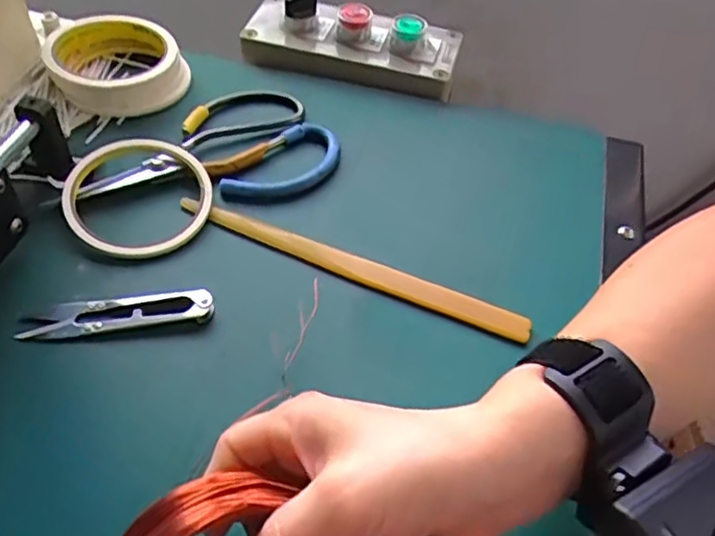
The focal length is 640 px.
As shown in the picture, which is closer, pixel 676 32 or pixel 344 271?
pixel 344 271

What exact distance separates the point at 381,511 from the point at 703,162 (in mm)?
1319

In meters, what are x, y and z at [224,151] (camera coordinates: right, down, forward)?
(-0.097, -0.084, 0.466)

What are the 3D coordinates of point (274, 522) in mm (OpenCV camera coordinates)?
(-29, 89, 225)

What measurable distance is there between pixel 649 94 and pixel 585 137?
0.69 m

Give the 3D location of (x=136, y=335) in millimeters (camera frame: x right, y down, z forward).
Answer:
(-121, 37, 351)

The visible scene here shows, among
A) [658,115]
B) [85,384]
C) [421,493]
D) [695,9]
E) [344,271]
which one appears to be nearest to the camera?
[421,493]

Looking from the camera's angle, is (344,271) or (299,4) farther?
(299,4)

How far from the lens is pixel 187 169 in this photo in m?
0.42

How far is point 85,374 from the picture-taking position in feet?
1.13

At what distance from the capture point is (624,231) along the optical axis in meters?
0.43

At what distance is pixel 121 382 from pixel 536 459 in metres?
0.23

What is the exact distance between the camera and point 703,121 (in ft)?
3.77

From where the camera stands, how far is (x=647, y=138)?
1205mm

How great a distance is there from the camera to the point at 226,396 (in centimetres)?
36.4

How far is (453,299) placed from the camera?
1.229 feet

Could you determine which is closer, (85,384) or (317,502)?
(317,502)

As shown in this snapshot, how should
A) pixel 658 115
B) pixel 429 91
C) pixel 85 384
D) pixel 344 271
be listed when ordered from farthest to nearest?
pixel 658 115 → pixel 429 91 → pixel 344 271 → pixel 85 384

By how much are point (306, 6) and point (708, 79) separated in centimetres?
75.9

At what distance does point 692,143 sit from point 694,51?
1.183ft

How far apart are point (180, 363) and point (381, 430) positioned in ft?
0.52

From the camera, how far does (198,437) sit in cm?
35.6

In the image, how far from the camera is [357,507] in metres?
0.21
